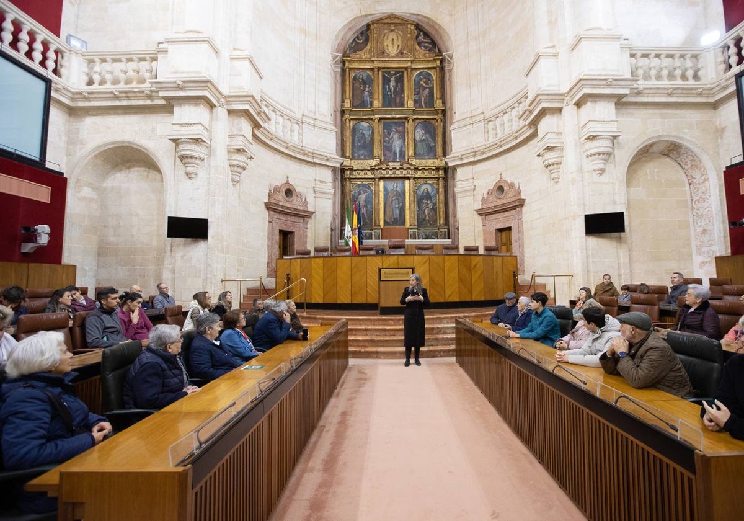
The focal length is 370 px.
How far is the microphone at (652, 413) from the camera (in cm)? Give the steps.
Edges: (614, 399), (678, 428)
Real size parallel to the image plane: about 31.3 cm
Apparent size = sqrt((678 - 614)^2 + (428 - 399)^2) = 70 px
Depth = focal length * real size / apparent size = 370 * 31.3 / 70 = 165.4 cm
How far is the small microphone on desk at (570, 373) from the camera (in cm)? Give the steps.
Edges: (552, 368), (587, 383)
Real size parallel to the image plane: about 25.1 cm
Apparent size = sqrt((587 - 552)^2 + (383 - 368)^2) = 38 px
Depth = focal length * real size / apparent size = 370 * 25.1 / 38 = 244.4 cm
